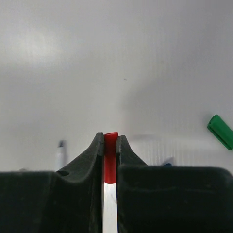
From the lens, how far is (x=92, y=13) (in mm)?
176

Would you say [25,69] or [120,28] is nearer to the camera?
[120,28]

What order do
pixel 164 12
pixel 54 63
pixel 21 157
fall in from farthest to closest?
pixel 21 157
pixel 54 63
pixel 164 12

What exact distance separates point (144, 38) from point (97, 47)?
0.044 m

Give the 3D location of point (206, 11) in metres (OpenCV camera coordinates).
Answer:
(0.078, -0.091, 0.161)

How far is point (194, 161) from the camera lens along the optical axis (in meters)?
0.182

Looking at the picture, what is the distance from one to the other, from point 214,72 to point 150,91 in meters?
0.059

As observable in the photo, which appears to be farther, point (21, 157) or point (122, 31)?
point (21, 157)

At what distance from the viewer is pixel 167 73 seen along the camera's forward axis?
0.174 meters

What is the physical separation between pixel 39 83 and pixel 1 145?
0.085m

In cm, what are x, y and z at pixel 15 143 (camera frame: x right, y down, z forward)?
(-11.0, 3.0, 21.1)

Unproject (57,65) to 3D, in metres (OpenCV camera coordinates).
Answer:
(-0.059, -0.050, 0.190)

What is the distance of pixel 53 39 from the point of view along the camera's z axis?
0.186m

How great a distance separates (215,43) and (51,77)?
0.512ft

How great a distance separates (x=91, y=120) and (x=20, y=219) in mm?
157

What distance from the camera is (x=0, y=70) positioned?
20.0cm

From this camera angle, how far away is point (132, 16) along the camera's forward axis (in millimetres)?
171

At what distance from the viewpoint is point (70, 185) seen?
0.047 metres

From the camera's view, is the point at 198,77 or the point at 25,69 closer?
the point at 198,77

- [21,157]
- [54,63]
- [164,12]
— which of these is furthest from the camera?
[21,157]

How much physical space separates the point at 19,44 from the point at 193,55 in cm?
16.9

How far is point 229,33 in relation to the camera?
0.160 metres

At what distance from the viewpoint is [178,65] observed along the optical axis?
6.74 inches
